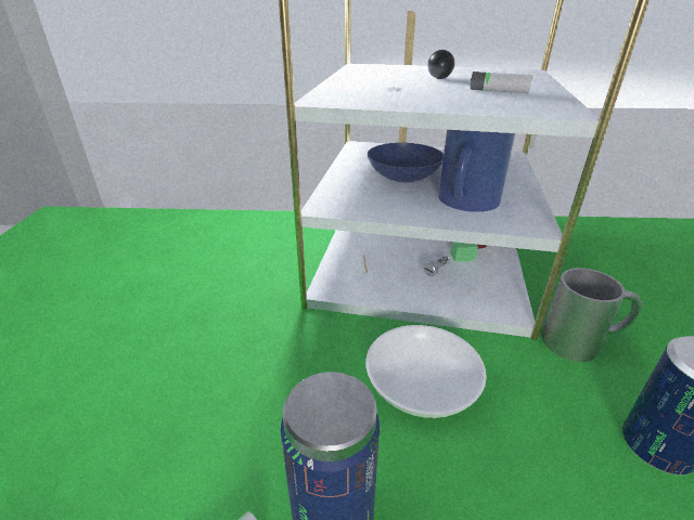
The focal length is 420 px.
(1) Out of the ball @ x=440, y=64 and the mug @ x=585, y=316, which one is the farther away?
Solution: Of the ball @ x=440, y=64 and the mug @ x=585, y=316, the one sitting further away is the ball.
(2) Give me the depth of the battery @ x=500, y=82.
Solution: Measured from the camera, the battery @ x=500, y=82 is 513 millimetres away.
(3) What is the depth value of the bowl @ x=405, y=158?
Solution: Along the camera's viewing axis, the bowl @ x=405, y=158 is 672 millimetres out.
